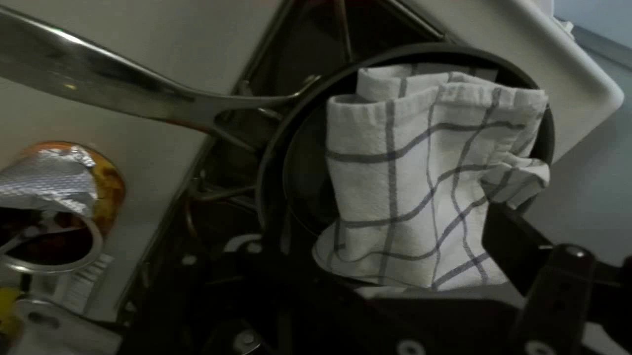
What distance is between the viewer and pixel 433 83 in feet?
0.608

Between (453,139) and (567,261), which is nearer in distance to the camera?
(567,261)

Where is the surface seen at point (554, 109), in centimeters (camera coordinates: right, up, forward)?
(20.0, 5.8, 30.5)

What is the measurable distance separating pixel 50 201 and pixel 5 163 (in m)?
0.097

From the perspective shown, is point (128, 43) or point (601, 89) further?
point (601, 89)

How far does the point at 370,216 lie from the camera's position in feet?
0.675

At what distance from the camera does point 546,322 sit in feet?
0.252

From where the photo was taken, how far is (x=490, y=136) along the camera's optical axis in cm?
21.7

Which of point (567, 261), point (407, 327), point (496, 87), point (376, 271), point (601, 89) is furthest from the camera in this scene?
point (601, 89)

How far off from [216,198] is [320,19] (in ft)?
0.513

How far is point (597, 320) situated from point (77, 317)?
8.93 inches

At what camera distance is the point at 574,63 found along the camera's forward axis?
0.283m

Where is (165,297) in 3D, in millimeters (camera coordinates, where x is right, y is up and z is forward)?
(-39, -30, 92)

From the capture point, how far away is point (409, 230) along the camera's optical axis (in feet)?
0.694

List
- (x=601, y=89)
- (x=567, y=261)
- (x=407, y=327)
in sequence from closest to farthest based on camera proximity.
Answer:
(x=407, y=327) → (x=567, y=261) → (x=601, y=89)

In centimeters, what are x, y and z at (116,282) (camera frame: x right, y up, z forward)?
(-21.4, -11.1, 38.6)

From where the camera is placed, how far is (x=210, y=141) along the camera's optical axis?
0.299 meters

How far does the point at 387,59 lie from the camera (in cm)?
19.4

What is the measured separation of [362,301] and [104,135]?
27.5 centimetres

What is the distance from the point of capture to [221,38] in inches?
9.90

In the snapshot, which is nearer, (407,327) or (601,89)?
(407,327)

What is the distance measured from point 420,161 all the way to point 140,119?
0.214 meters

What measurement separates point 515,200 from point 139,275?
363 mm
